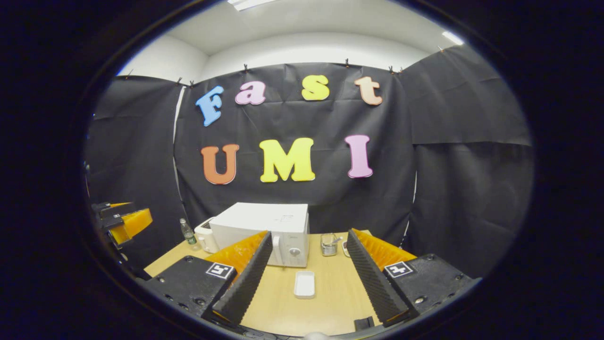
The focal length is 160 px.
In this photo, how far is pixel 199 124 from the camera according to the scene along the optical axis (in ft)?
2.966

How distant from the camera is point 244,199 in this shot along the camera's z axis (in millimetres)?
1006

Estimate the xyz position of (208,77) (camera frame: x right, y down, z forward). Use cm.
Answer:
(-84.1, -96.7, 84.0)

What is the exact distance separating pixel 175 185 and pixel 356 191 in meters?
1.387

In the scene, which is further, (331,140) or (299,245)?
(331,140)

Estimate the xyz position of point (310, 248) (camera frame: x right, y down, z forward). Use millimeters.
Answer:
(35, 463, 745)

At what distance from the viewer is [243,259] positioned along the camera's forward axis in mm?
88

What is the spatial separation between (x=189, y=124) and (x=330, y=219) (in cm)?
136.8

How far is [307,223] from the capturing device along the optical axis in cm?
69.7

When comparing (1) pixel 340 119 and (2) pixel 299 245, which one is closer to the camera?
(2) pixel 299 245

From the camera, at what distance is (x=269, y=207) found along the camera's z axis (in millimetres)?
765

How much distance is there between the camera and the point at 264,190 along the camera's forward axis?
3.297 feet

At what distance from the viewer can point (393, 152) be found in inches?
35.37

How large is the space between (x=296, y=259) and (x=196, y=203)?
971 mm

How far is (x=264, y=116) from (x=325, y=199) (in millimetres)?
757

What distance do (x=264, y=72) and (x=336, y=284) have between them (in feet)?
4.978

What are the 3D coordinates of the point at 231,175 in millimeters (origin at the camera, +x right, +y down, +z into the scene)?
(-511, 13, 979)

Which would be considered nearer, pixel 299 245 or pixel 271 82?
pixel 299 245

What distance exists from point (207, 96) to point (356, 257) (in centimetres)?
137.0

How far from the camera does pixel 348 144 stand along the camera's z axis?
0.930 metres

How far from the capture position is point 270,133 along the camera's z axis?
3.145 ft
